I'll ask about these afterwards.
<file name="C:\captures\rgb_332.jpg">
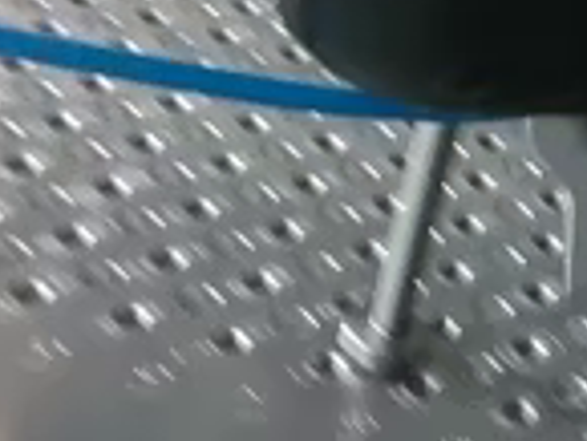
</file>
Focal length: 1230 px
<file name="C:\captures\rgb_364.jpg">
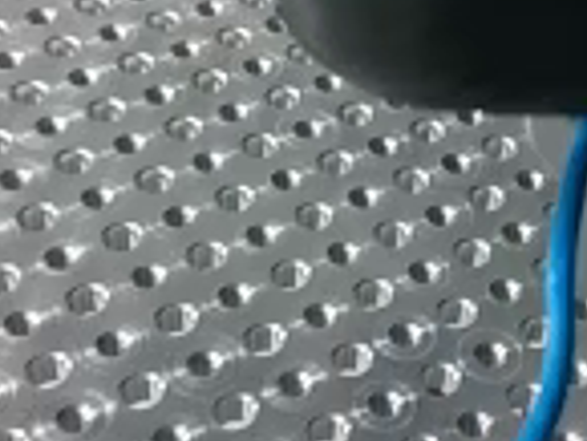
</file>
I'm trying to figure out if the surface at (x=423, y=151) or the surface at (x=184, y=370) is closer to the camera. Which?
The surface at (x=184, y=370).
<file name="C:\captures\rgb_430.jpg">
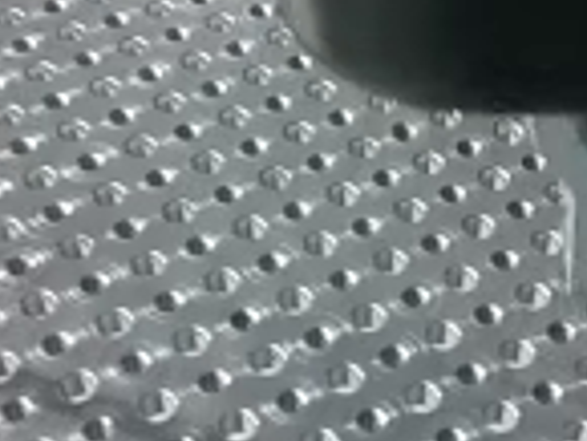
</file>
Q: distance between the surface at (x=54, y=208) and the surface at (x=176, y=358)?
64 mm.
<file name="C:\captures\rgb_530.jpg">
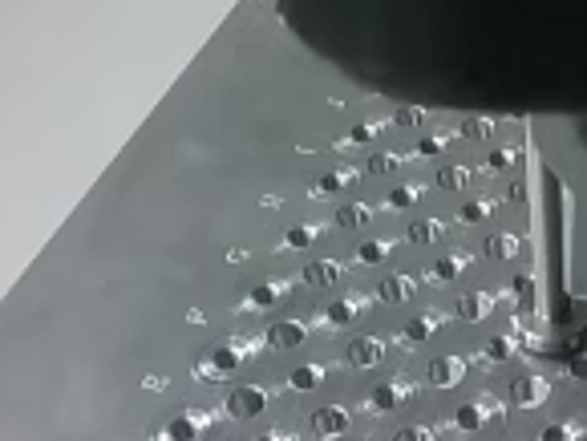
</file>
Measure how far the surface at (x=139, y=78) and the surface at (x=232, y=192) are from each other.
1202 mm.
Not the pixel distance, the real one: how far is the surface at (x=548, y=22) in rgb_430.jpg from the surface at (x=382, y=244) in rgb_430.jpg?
257 mm.
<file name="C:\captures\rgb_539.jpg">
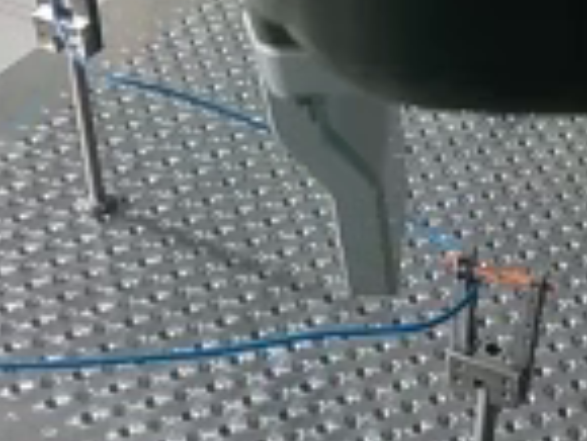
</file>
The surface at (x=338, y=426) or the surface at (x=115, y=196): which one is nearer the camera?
The surface at (x=338, y=426).
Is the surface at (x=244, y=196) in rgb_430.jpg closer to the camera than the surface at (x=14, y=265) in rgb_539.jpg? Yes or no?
Yes.
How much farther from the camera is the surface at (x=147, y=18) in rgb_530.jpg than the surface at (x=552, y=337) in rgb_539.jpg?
961 mm.
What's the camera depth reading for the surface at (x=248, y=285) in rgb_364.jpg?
293 mm.
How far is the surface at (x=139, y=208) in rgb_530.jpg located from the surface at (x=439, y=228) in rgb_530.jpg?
79 mm.
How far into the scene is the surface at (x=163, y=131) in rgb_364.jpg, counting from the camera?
328 mm.
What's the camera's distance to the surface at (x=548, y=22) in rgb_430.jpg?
86 mm.
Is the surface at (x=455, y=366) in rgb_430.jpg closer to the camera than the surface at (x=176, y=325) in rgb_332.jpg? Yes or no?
No.
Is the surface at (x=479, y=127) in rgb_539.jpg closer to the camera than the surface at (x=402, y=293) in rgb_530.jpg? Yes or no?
No.
